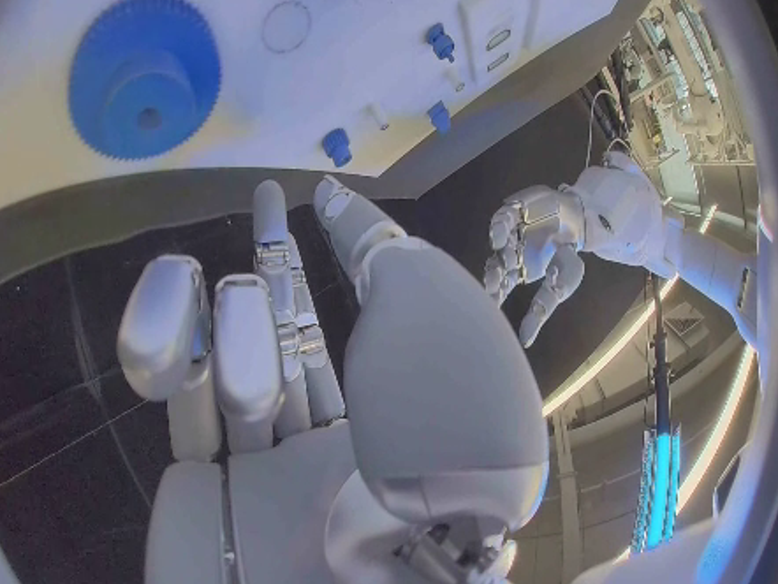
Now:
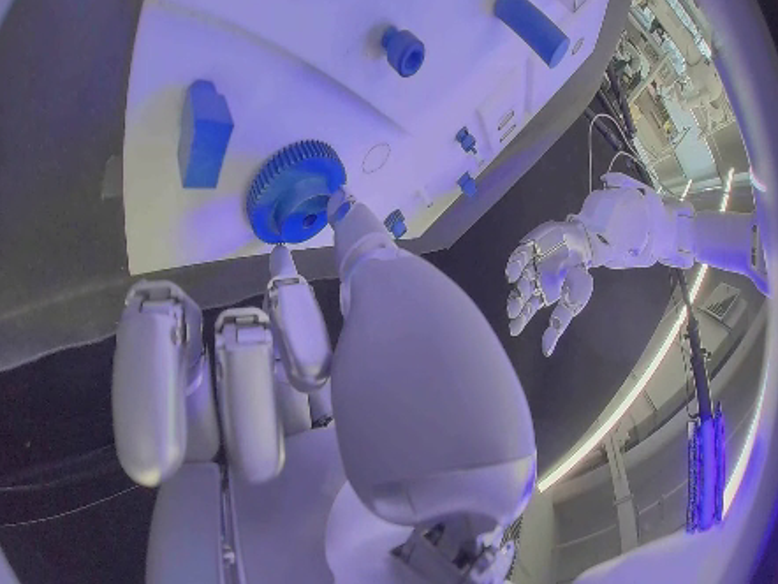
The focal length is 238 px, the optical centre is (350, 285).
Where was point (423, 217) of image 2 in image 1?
[377, 145]
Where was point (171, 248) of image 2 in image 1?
[7, 177]
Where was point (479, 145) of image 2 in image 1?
[459, 59]
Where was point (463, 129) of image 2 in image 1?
[438, 26]
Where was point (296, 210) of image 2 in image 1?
[120, 95]
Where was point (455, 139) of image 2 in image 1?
[424, 39]
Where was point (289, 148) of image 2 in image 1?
[118, 4]
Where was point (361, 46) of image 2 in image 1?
out of view
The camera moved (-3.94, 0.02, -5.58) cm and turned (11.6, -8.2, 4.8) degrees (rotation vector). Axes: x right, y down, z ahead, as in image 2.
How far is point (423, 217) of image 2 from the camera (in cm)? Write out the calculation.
In image 1: (377, 145)
Lens distortion: too large to triangulate
Depth by eye ≈ 32.5 cm
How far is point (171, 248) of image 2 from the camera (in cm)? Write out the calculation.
In image 1: (7, 177)
Lens distortion: too large to triangulate
Depth by eye ≈ 10.7 cm
